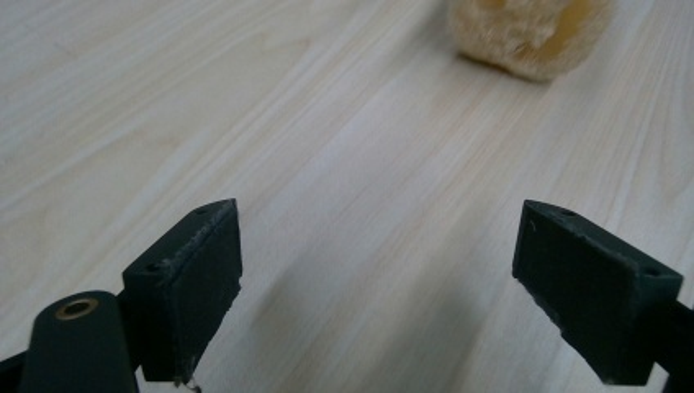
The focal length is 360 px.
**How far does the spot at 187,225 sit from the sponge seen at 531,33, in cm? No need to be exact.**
14

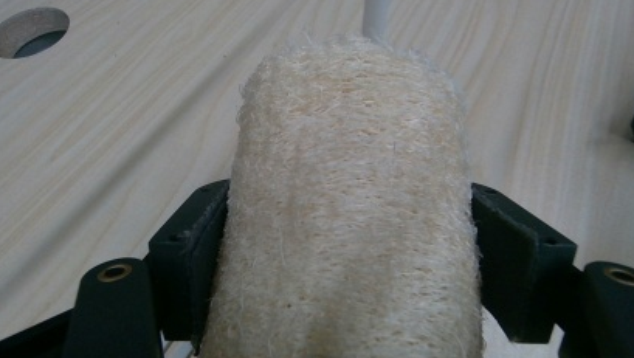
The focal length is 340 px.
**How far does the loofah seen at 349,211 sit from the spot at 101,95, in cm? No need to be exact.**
19

